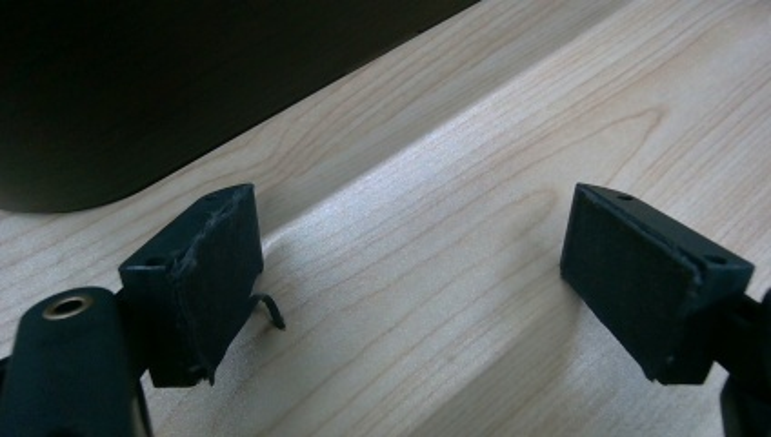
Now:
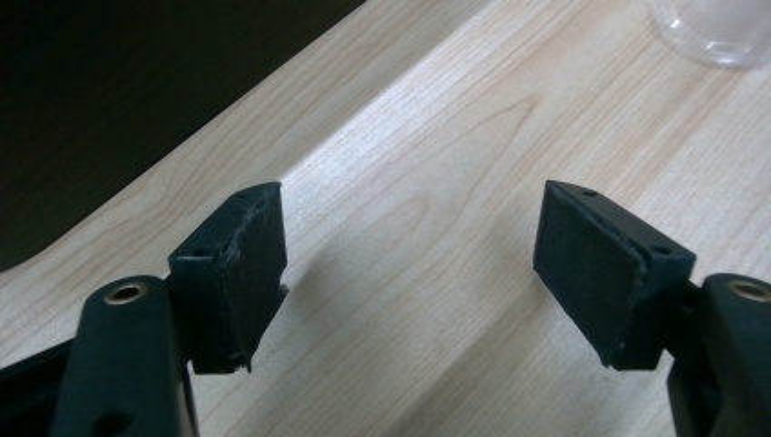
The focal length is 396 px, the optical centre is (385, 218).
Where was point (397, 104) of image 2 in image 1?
[522, 96]
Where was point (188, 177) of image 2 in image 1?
[300, 138]
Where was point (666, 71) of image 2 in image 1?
out of view
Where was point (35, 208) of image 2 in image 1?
[151, 140]
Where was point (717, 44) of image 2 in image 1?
out of view
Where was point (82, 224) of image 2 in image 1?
[183, 171]
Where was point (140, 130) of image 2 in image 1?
[270, 78]
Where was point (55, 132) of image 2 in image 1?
[202, 57]
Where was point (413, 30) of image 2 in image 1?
[536, 29]
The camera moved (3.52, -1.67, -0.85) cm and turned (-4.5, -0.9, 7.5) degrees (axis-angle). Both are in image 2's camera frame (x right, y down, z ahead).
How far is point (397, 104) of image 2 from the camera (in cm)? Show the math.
Same point in image 1: (522, 96)
Lens distortion: small
With the camera's turn undone = (522, 96) rotated by (4.5, 0.9, -7.5) degrees = (513, 42)
Disparity in x = 513 − 397 = 116 px
Pixels from centre = 513 − 385 = 128 px
Depth = (focal length × move right − pixels from centre × move ahead) / disparity = (396 × 3.52 − 128 × (-0.85)) / 116 = (1393.92 − (-108.8)) / 116 = 1502.72 / 116 = 13.0 cm
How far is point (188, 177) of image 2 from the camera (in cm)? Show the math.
Same point in image 1: (300, 138)
Lens distortion: small
With the camera's turn undone = (300, 138) rotated by (4.5, 0.9, -7.5) degrees = (293, 117)
Disparity in x = 293 − 188 = 105 px
Pixels from centre = 293 − 385 = -92 px
Depth = (focal length × move right − pixels from centre × move ahead) / disparity = (396 × 3.52 − (-92) × (-0.85)) / 105 = (1393.92 − 78.2) / 105 = 1315.72 / 105 = 12.5 cm
